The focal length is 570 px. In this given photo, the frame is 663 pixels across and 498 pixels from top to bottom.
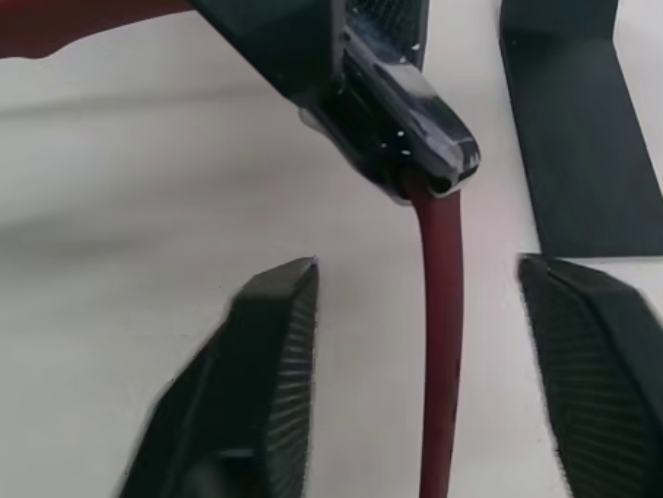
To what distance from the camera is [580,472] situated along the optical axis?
0.074 metres

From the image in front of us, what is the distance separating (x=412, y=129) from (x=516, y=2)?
0.175 metres

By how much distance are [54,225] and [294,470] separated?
4.37 inches

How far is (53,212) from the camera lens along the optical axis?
0.509 ft

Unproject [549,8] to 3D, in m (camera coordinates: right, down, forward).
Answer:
(0.083, -0.092, 0.213)

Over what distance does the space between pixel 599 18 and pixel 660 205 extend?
0.252 ft

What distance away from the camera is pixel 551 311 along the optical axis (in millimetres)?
83

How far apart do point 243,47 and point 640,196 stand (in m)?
0.186

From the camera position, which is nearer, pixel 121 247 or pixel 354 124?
pixel 354 124

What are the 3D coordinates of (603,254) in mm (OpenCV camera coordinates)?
(92, 2, 191)

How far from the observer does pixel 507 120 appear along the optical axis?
8.06 inches

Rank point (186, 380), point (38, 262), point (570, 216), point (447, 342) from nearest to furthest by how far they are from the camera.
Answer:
point (186, 380) → point (447, 342) → point (38, 262) → point (570, 216)

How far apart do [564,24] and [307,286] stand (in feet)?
0.604

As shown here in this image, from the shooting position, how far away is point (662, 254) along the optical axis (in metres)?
0.197

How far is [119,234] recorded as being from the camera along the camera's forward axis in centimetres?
15.7

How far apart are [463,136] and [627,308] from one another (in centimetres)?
2.9

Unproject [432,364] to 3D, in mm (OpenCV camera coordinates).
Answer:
(16, 18, 92)

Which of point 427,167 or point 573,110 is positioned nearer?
point 427,167

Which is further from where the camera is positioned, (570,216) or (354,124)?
(570,216)

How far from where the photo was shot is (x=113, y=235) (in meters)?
0.156

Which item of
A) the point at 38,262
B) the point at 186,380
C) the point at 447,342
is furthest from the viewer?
the point at 38,262

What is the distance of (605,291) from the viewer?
0.073 meters

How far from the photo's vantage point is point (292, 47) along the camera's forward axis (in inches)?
2.38
